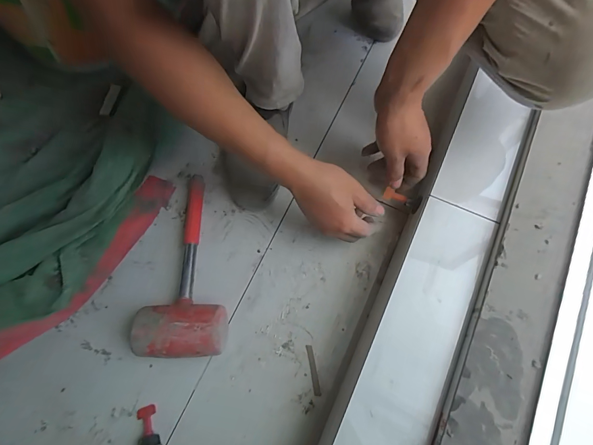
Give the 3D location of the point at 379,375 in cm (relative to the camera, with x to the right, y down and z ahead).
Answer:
(10.2, 18.9, 40.1)

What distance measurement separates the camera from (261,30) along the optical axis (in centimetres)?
35.2

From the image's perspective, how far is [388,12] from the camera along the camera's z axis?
67.1cm

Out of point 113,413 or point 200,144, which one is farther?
point 200,144

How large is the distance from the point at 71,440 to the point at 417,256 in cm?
55.0

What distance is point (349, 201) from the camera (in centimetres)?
42.7

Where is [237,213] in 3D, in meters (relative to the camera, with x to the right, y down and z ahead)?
(-0.102, -0.016, 0.562)

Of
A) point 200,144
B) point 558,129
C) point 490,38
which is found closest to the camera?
point 490,38

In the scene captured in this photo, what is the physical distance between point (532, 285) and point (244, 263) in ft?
1.321

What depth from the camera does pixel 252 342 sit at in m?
0.493

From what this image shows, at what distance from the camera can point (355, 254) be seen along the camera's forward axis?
536mm

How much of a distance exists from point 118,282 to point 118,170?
18.3 cm

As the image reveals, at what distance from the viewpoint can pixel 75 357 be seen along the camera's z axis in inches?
19.15

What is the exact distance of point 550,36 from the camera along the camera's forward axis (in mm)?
344

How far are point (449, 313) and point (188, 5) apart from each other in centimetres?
76.2

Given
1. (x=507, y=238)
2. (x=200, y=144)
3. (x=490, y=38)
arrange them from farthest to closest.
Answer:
(x=200, y=144) > (x=507, y=238) > (x=490, y=38)

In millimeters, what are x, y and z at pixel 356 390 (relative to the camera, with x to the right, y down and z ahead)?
(73, 207, 396)

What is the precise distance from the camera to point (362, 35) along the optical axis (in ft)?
2.276

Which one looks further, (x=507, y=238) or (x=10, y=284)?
(x=10, y=284)

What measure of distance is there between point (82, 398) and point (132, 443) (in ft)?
0.329

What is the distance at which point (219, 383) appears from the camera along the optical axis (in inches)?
18.73

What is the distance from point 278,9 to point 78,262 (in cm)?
47.6

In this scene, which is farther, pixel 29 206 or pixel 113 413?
pixel 29 206
